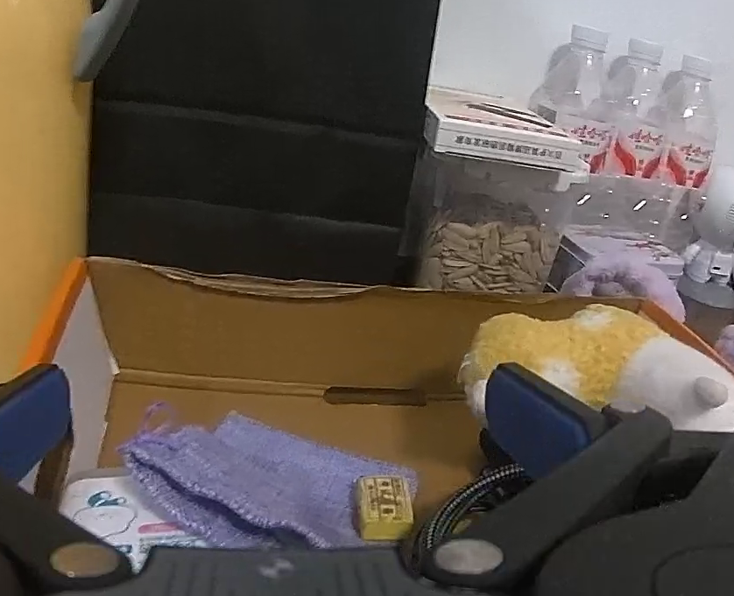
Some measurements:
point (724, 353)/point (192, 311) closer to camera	point (192, 311)
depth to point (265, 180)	429 millimetres
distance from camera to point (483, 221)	457 millimetres
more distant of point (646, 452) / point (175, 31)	point (175, 31)
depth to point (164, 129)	405 millimetres
